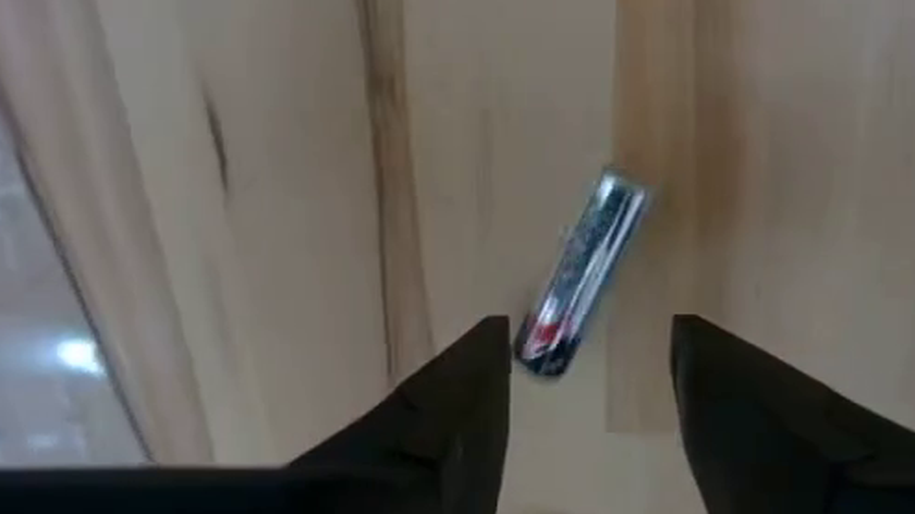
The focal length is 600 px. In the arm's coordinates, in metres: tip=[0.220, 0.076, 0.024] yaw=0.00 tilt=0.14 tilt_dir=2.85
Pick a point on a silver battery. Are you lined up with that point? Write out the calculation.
Silver battery: pixel (579, 272)
Where the gripper would land: (592, 290)
Gap right in the image ≈ -0.003 m
Gap up in the image ≈ 0.004 m
Image right, in the arm's axes = (cos(yaw), sin(yaw)) = (cos(0.00), sin(0.00)) = (1.000, 0.000)
Image up, in the arm's axes = (-sin(yaw), cos(yaw)) = (0.000, 1.000)
Move = gap right × image right + gap up × image up = -0.003 × (1.000, 0.000) + 0.004 × (0.000, 1.000) = (-0.003, 0.004) m
Target = tip + move = (0.220, 0.076) + (-0.003, 0.004) = (0.217, 0.080) m
Length of the move = √((-0.003)² + 0.004²) = 0.005 m
Lined up (within 0.02 m)? 0.005 < 0.02, so yes
